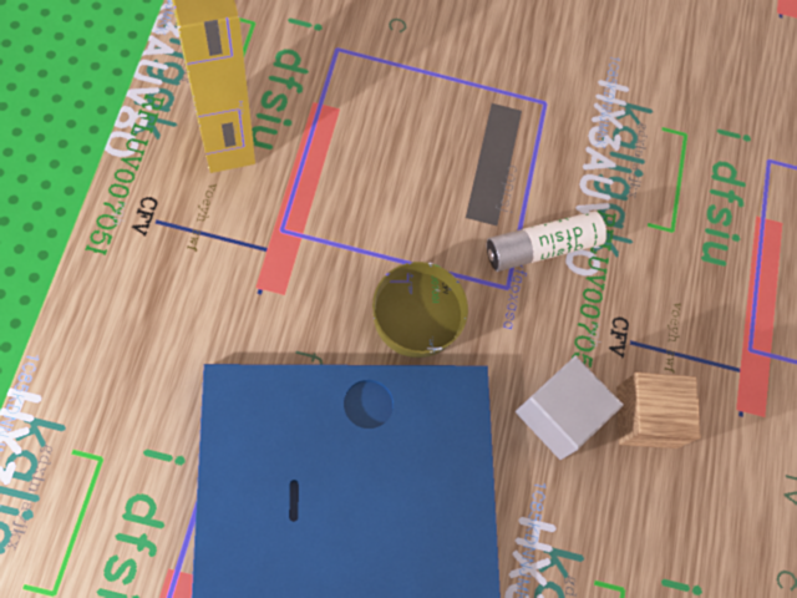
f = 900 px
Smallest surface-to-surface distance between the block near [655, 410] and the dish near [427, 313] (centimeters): 10 centimetres
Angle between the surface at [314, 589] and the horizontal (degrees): 0 deg
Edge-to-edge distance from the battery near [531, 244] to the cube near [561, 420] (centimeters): 7 centimetres
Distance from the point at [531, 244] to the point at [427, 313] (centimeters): 7 centimetres
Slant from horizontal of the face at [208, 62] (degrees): 90 deg
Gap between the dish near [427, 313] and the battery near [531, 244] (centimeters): 3 centimetres
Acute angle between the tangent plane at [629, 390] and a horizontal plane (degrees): 90 deg
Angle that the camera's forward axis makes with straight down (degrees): 20 deg
